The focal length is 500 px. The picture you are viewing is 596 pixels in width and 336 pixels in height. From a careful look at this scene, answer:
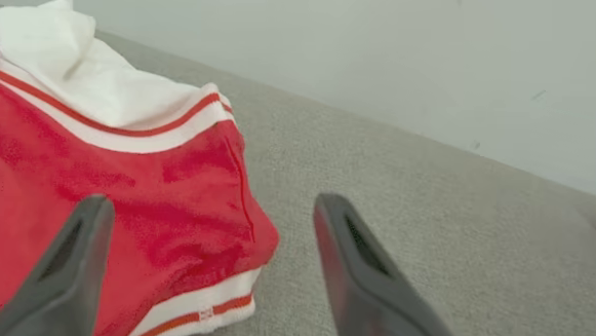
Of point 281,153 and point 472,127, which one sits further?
point 472,127

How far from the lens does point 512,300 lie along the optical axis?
27.6 cm

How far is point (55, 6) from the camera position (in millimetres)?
227

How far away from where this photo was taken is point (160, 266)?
171mm

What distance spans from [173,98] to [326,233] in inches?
4.65

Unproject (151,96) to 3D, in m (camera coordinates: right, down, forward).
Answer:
(-0.060, -0.030, 0.200)

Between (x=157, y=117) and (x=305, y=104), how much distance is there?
22.2 cm

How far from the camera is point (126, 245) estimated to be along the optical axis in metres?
0.171

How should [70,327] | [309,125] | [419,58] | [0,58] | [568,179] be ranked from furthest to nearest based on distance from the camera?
[568,179] → [419,58] → [309,125] → [0,58] → [70,327]

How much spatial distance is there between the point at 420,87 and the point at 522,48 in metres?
0.123

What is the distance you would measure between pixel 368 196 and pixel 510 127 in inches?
18.68

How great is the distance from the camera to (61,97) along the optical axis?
0.618ft

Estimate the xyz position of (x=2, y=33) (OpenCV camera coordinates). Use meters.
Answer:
(-0.124, -0.058, 0.194)

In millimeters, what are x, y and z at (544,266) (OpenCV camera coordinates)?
(140, 57, 316)

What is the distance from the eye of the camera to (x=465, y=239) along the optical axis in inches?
12.16

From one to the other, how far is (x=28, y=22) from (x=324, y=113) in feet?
0.821

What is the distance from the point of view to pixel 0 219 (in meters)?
0.142

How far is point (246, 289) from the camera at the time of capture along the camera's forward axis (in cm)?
17.9

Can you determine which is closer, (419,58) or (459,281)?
(459,281)

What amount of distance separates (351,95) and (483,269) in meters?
0.431

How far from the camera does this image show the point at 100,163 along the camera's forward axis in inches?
7.18

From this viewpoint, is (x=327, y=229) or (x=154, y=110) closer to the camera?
(x=327, y=229)

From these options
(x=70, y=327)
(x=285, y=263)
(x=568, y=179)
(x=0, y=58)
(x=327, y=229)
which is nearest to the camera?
(x=70, y=327)
